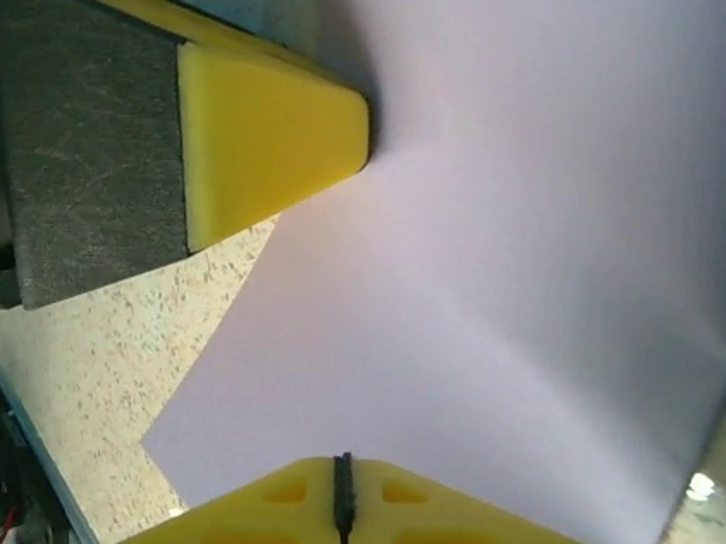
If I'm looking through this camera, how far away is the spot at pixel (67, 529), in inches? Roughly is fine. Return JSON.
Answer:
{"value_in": 15}
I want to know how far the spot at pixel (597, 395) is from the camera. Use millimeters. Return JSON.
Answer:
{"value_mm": 105}
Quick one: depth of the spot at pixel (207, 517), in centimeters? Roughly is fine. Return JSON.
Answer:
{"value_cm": 7}
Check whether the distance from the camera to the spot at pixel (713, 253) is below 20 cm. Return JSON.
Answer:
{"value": true}
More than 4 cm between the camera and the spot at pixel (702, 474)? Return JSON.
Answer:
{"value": true}
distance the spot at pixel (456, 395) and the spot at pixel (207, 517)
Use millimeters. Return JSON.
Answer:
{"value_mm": 65}
